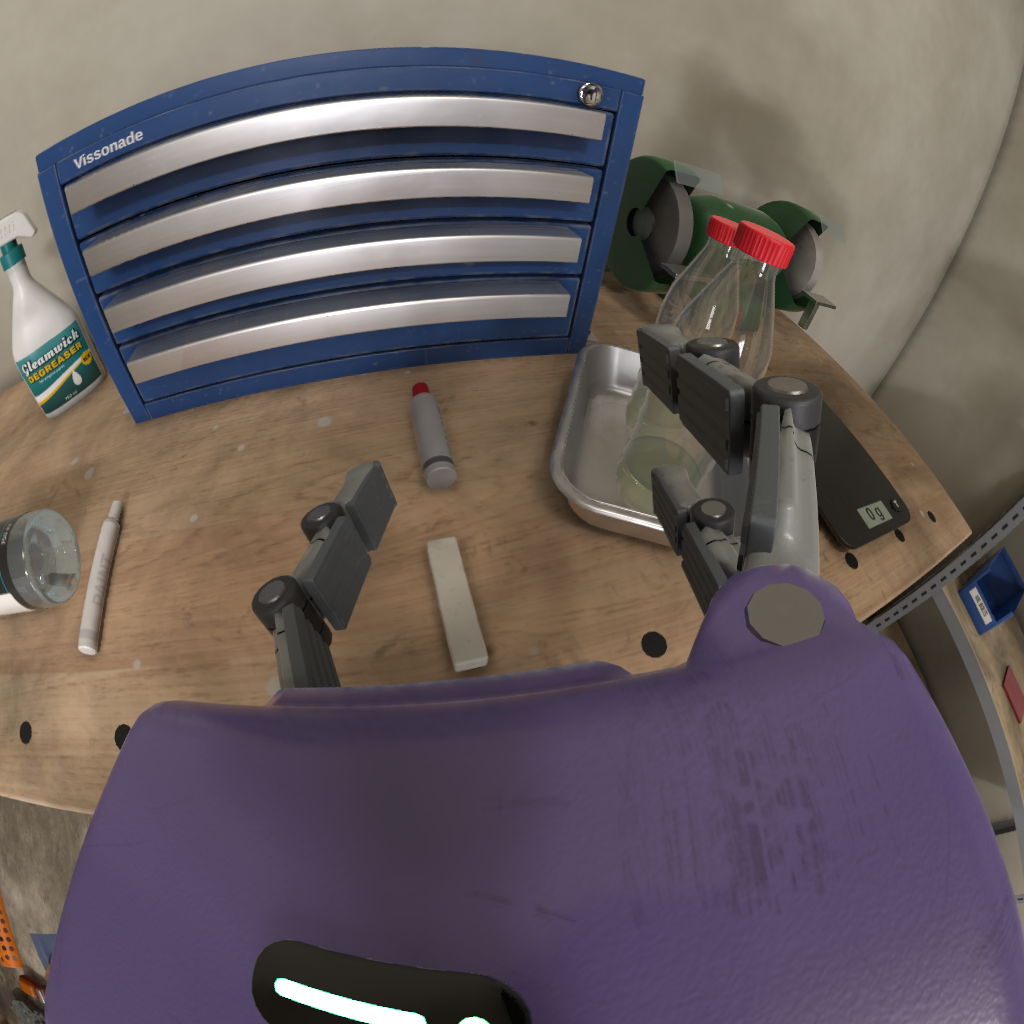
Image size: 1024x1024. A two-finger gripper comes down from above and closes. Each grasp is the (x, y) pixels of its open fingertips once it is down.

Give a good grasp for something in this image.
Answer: [[401, 439], [456, 431]]

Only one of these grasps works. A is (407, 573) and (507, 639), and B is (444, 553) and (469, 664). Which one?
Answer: A

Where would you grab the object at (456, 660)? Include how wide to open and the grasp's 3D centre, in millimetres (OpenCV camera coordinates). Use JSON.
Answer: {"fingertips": [[421, 611], [487, 598]], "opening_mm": 42, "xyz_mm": [-36, 58, 264]}

